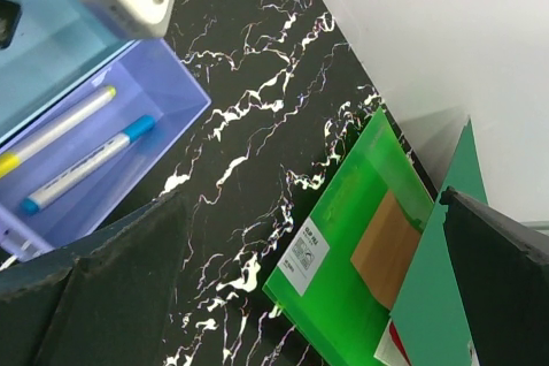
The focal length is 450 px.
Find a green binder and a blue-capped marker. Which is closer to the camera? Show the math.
Green binder: pixel (317, 287), depth ~ 51.2 cm
Blue-capped marker: pixel (44, 196), depth ~ 33.0 cm
Depths: 33.0 < 51.2
Closer to the camera: blue-capped marker
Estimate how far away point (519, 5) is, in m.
0.510
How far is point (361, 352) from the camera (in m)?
0.552
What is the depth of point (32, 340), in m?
0.070
